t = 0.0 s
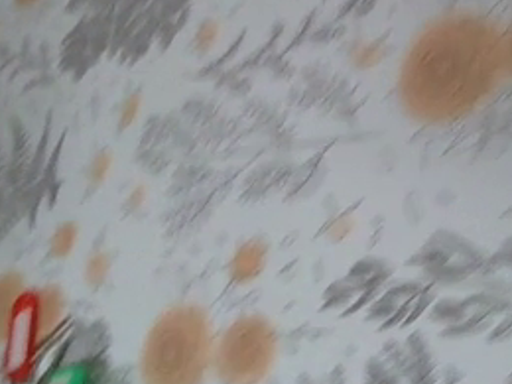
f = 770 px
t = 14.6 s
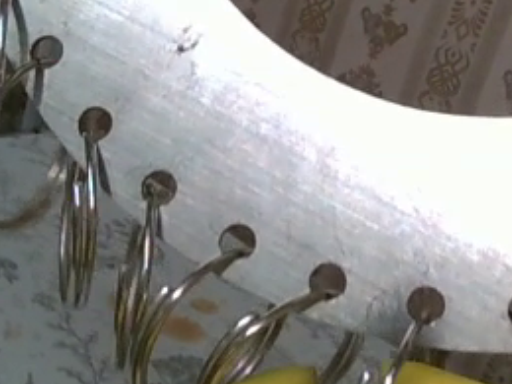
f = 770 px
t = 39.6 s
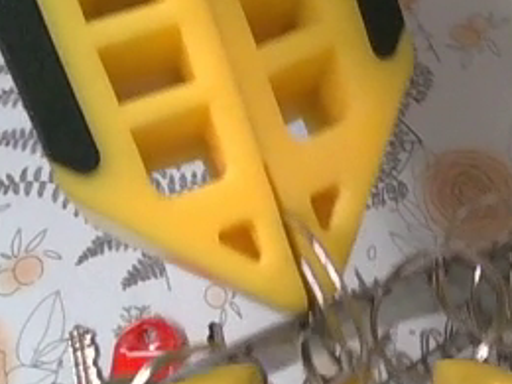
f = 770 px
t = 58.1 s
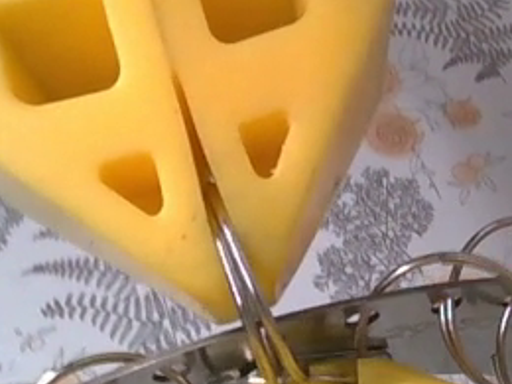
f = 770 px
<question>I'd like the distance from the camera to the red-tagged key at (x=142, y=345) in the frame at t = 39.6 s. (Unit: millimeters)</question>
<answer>The red-tagged key at (x=142, y=345) in the frame at t = 39.6 s lies at roughly 270mm from the camera.</answer>
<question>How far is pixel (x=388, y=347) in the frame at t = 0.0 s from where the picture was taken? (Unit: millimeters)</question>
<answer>The z-distance from the camera to pixel (x=388, y=347) in the frame at t = 0.0 s is 283mm.</answer>
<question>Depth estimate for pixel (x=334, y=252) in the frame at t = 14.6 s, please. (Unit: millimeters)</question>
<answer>From the look of it, pixel (x=334, y=252) in the frame at t = 14.6 s is 89mm from the camera.</answer>
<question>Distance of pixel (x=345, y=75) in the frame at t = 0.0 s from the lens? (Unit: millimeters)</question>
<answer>The distance from the camera to pixel (x=345, y=75) in the frame at t = 0.0 s is 335mm.</answer>
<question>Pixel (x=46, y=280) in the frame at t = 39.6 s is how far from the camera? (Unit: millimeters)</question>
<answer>Relative to the camera, pixel (x=46, y=280) in the frame at t = 39.6 s sits at a depth of 283mm.</answer>
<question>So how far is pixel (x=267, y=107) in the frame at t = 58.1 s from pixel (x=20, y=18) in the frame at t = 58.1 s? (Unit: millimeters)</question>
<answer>Going straight from pixel (x=267, y=107) in the frame at t = 58.1 s to pixel (x=20, y=18) in the frame at t = 58.1 s covers 25mm.</answer>
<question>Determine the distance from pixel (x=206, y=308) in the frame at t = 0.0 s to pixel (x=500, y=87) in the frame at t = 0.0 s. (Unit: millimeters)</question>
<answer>Between pixel (x=206, y=308) in the frame at t = 0.0 s and pixel (x=500, y=87) in the frame at t = 0.0 s, the distance is 161mm.</answer>
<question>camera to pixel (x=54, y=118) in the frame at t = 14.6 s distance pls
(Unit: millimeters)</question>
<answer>The camera is separated from pixel (x=54, y=118) in the frame at t = 14.6 s by 97mm.</answer>
